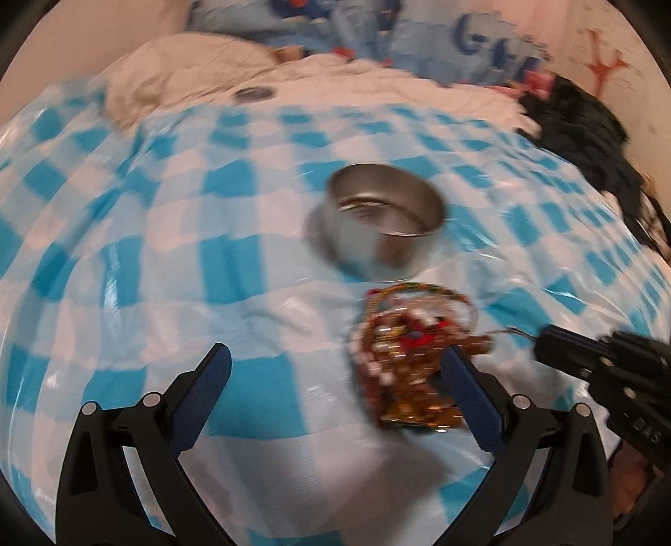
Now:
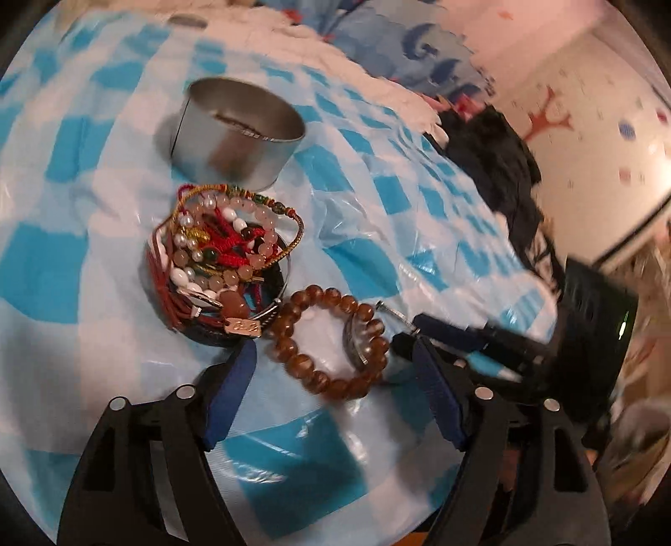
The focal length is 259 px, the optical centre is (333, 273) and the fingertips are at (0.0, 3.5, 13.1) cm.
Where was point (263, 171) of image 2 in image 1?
[421, 254]
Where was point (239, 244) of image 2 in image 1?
[431, 338]
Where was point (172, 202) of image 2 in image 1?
[356, 308]
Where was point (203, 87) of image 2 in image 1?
[334, 181]
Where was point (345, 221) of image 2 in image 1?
[497, 276]
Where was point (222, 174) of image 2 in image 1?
[388, 266]
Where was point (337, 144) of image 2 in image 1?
[462, 191]
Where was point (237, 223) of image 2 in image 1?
[424, 319]
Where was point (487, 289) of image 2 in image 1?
[616, 293]
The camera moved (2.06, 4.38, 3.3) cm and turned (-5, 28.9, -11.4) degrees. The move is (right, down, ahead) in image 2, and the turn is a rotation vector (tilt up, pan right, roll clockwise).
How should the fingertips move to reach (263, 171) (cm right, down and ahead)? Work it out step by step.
Match in image 1: (421, 254)
Lens distortion: too large to triangulate
Depth by eye ≈ 16.4 cm
Right of the camera ≈ -4.8 cm
Down from the camera ≈ -7.1 cm
From the fingertips = (right, down, depth) - fingertips = (-4.8, -7.1, 16.4) - (0.0, 3.5, 13.1) = (-4.8, -10.6, 3.3) cm
Would closing now pinch that exact spot? no
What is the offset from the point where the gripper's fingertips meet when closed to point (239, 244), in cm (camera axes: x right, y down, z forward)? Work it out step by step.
Match in image 1: (431, 338)
Lens distortion: too large to triangulate
Depth by eye ≈ 12.9 cm
Right of the camera ≈ -5.0 cm
Down from the camera ≈ -1.5 cm
From the fingertips = (right, down, depth) - fingertips = (-5.0, -1.5, 12.9) - (0.0, 3.5, 13.1) = (-5.0, -5.0, -0.2) cm
Would closing now pinch that exact spot? no
